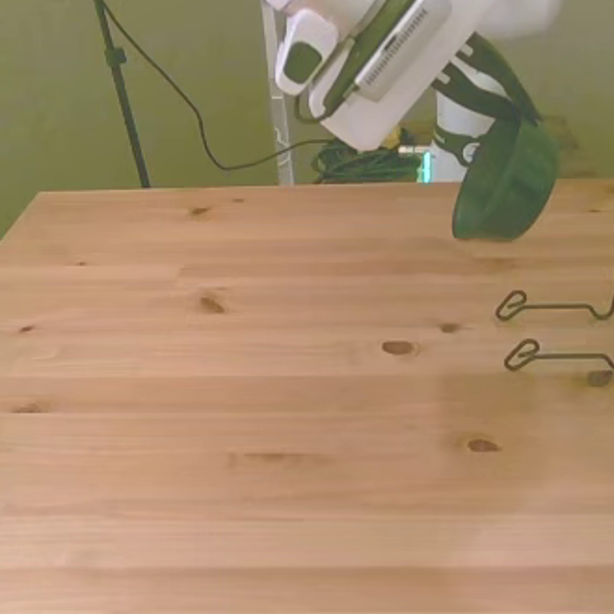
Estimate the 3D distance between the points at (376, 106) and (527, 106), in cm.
12.0
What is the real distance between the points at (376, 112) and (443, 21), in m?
0.085
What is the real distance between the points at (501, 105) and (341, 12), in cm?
15.6
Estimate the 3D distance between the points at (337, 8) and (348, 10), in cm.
0.8
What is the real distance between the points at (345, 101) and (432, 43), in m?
0.079
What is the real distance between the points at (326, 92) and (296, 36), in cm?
5.5
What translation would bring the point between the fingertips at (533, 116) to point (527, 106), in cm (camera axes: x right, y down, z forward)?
-0.9, -0.4, -1.8
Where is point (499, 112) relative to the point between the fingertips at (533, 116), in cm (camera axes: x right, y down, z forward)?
-3.0, 0.0, -1.6
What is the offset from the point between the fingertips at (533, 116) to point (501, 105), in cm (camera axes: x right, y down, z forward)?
-3.0, -0.5, -2.0
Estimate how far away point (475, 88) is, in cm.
56.7
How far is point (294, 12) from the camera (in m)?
0.502
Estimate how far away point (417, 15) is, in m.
0.523
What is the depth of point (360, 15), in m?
0.495
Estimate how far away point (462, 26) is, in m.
0.530
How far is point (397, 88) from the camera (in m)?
0.556
